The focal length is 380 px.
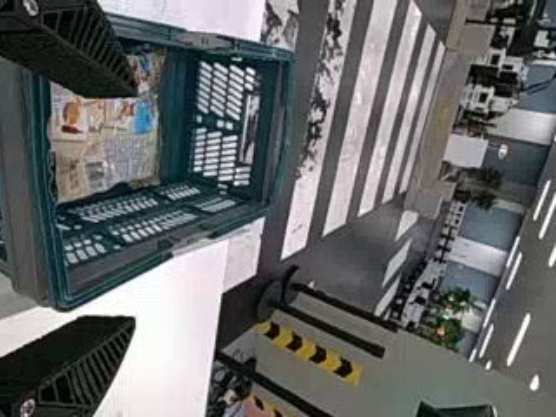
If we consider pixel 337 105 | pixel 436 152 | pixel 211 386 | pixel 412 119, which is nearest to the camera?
pixel 211 386

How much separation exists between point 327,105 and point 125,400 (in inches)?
94.66

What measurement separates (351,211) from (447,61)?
11.511 ft

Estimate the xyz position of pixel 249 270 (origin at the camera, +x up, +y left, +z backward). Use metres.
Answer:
(-0.397, 0.184, -2.433)

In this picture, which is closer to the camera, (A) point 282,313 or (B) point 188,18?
(B) point 188,18

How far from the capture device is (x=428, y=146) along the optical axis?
639.9 cm

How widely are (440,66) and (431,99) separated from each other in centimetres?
48.7

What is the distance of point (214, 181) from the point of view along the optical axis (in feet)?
1.746

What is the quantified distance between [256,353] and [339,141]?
180.5cm

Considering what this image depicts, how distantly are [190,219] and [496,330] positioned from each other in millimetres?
12479

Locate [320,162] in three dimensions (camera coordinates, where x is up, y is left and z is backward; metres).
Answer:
(0.351, -0.324, -2.868)

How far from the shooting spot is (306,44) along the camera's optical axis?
219.9cm

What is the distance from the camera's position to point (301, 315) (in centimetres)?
259.8

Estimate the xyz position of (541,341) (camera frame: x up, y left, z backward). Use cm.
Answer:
(-220.8, -436.4, -619.5)

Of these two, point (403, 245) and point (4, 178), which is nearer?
point (4, 178)

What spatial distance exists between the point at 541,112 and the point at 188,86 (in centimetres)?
1578.8

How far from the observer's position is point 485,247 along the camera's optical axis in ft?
46.110

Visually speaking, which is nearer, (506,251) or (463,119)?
(463,119)

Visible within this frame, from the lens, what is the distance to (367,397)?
98.74 inches

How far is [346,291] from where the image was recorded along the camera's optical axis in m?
4.806

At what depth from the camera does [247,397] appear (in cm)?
283.0

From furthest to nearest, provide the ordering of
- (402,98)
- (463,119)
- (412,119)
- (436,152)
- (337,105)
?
(463,119)
(436,152)
(412,119)
(402,98)
(337,105)

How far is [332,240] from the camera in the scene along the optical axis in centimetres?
373.1
